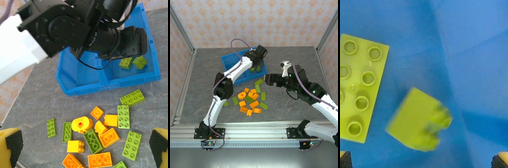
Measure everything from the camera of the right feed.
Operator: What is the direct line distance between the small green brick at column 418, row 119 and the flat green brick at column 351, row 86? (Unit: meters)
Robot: about 0.047 m
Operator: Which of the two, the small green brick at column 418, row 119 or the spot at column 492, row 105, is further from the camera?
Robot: the small green brick at column 418, row 119
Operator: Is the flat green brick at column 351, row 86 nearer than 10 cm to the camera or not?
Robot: nope
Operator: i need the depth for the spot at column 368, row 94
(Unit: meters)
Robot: about 0.169 m
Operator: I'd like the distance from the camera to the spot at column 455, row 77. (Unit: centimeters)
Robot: about 18.6 cm
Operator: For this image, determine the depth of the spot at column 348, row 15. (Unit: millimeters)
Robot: about 185 mm
